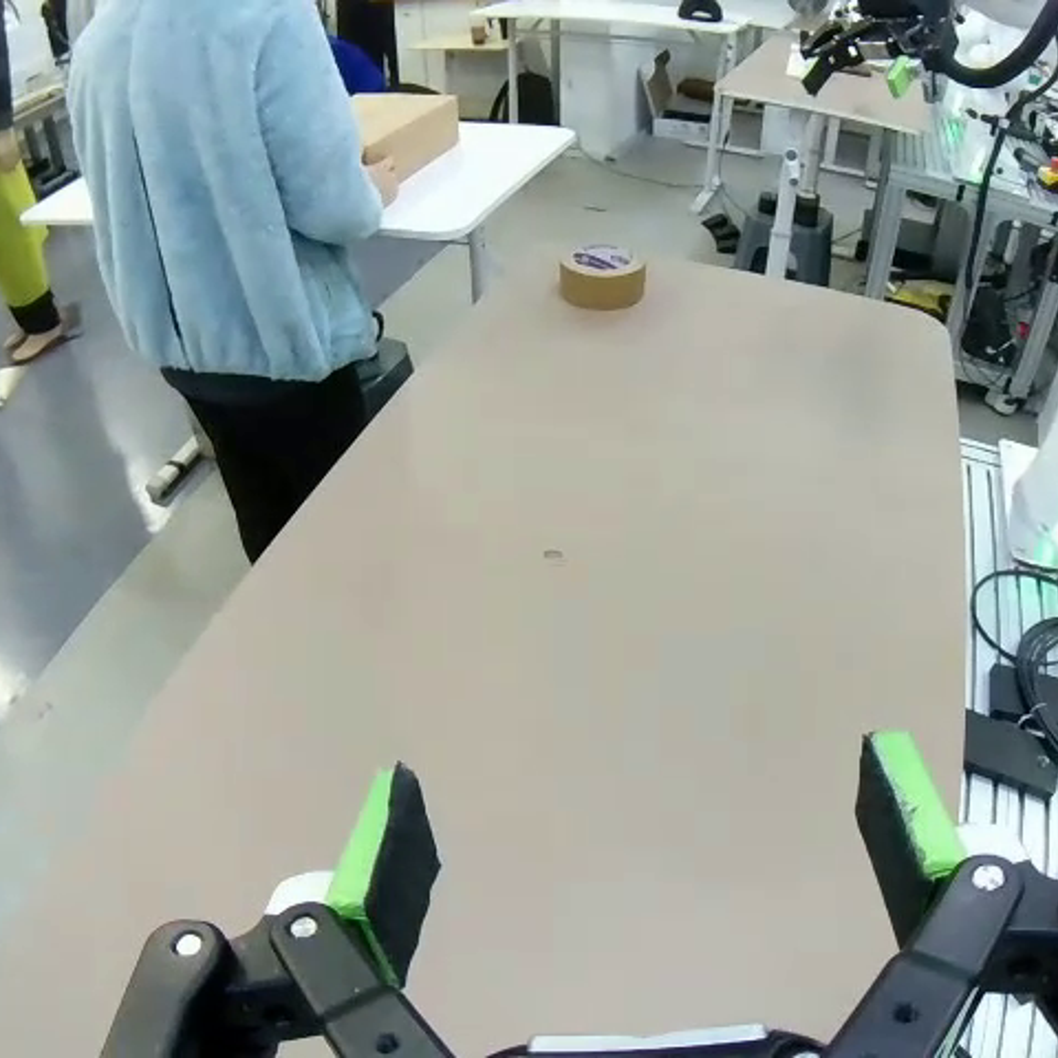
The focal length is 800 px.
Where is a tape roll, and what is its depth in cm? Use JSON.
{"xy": [600, 276], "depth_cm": 90.1}
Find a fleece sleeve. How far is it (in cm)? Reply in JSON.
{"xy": [331, 199], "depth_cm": 82.3}
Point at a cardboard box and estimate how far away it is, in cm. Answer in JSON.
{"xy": [408, 131], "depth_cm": 126.0}
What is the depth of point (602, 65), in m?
3.296
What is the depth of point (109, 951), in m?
0.409
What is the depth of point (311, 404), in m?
1.016
